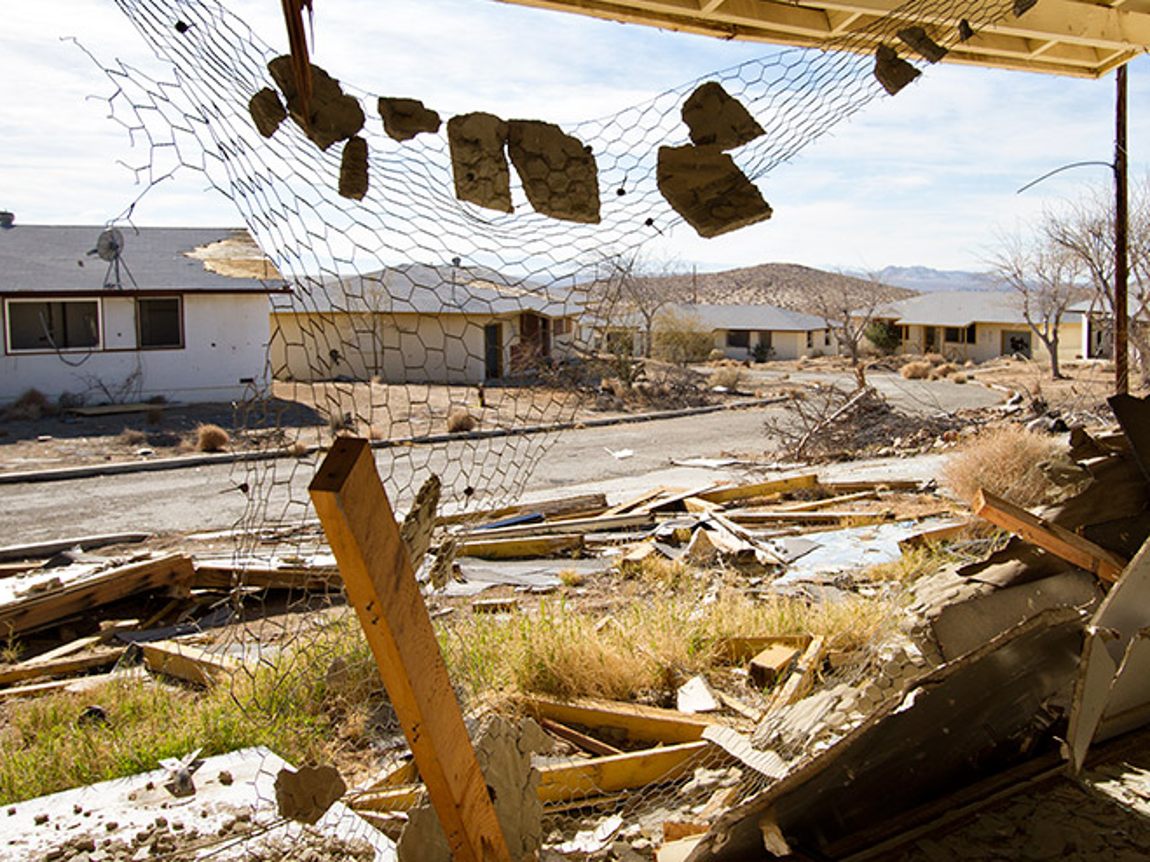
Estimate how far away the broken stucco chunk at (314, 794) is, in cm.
254.3
